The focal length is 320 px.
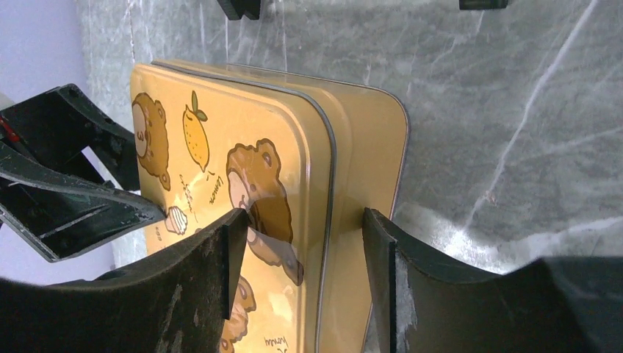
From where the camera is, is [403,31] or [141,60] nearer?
[403,31]

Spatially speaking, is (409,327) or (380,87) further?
(380,87)

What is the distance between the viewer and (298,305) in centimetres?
13.4

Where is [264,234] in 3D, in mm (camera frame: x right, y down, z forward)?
(-23, 26, 140)

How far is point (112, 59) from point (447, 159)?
50.6cm

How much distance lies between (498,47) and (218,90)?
11.8 centimetres

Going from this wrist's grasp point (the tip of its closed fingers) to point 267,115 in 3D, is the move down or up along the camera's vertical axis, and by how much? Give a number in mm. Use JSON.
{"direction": "up", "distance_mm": 41}

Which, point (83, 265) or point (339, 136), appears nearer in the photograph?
point (339, 136)

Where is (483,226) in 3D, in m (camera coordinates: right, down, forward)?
(0.073, 0.023, 0.139)

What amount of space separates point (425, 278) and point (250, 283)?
114 millimetres

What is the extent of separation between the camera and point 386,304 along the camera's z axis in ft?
0.316

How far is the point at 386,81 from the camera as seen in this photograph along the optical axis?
0.159m

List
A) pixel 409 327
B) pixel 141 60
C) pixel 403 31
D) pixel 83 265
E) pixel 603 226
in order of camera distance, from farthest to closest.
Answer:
pixel 83 265 > pixel 141 60 > pixel 403 31 > pixel 603 226 > pixel 409 327

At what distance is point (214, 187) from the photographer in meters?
0.166

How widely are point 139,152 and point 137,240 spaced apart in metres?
0.389

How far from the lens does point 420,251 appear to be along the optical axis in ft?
0.302

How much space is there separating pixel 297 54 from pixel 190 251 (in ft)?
0.476

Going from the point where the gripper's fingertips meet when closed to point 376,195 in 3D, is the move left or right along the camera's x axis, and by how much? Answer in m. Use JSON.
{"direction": "right", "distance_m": 0.033}

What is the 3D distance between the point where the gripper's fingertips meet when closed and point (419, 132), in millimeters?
67

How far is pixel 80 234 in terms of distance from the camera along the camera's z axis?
0.228 meters

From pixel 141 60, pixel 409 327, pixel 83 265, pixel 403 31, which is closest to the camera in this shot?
pixel 409 327

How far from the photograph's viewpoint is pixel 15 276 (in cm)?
61.2

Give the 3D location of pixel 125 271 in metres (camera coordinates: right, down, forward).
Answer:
(-0.048, 0.024, 0.079)

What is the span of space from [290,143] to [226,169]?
0.052 meters

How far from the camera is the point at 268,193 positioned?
13.1cm

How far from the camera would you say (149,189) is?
238 millimetres

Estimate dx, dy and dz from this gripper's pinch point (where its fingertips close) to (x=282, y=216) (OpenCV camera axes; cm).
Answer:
(-0.8, -0.2, -2.1)
